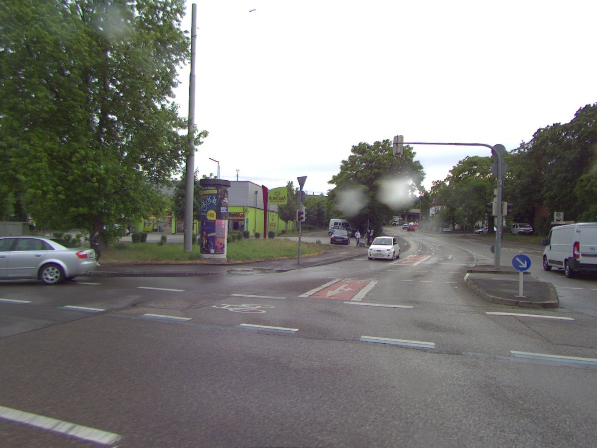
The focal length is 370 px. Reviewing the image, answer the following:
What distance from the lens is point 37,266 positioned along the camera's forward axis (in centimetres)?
1042

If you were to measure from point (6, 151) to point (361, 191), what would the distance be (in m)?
40.9

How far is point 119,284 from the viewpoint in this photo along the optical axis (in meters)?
9.64

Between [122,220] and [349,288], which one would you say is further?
[122,220]

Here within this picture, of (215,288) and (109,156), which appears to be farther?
(109,156)

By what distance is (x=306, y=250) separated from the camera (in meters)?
24.6

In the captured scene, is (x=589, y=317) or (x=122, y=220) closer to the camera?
(x=589, y=317)

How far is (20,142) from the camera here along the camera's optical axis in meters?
13.7

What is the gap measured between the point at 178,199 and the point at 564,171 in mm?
37882

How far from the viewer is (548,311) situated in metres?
7.61

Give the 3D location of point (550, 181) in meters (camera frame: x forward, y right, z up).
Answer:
(40.88, 27.02, 4.37)

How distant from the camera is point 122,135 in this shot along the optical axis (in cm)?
1781

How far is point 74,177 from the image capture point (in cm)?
1496

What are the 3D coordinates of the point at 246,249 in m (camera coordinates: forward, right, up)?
(20.87, -2.99, -1.40)

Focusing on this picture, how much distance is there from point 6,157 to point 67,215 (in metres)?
3.18

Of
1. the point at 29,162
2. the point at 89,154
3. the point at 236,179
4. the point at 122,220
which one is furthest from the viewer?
the point at 236,179

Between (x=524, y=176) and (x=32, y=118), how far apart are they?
4848 cm

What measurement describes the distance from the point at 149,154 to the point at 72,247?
34.7ft

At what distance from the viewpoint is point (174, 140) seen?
69.7 feet

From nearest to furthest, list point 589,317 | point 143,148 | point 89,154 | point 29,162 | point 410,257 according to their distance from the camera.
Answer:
point 589,317 < point 29,162 < point 89,154 < point 143,148 < point 410,257

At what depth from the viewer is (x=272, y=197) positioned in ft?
122

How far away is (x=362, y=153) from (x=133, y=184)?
125 feet

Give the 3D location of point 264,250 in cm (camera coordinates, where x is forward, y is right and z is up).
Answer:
(2153, -200, -149)
